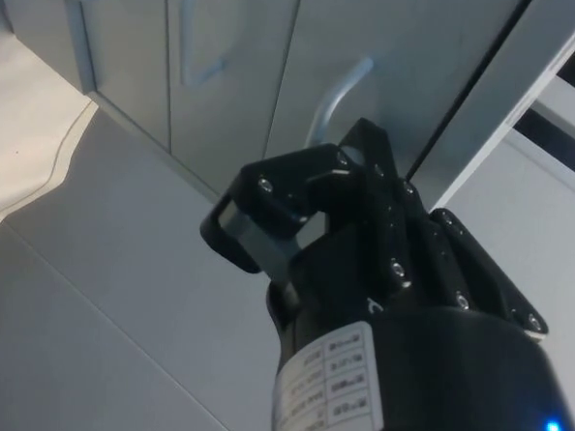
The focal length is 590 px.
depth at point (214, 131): 355 millimeters
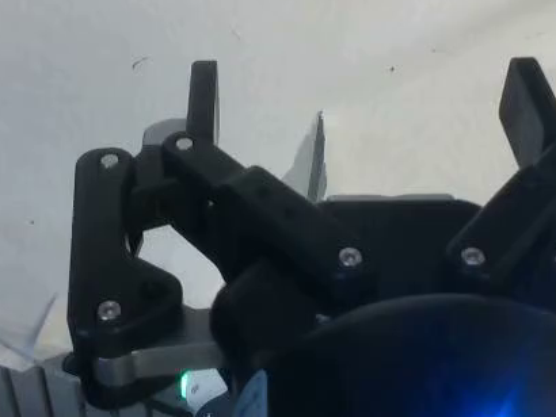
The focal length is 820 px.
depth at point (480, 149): 708 millimeters
